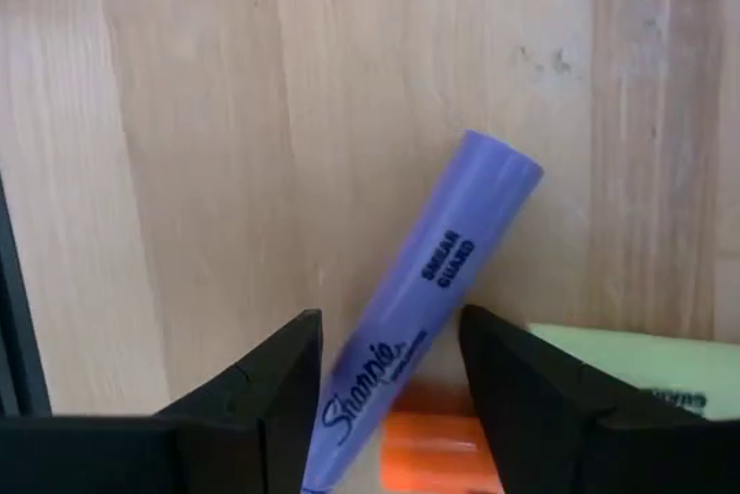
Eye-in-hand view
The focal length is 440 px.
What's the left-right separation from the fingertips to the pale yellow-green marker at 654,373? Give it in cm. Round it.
About 5 centimetres to the right.
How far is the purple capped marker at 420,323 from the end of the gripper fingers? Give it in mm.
Distance is 16 millimetres.
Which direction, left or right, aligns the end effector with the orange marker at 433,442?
Right, that's it.
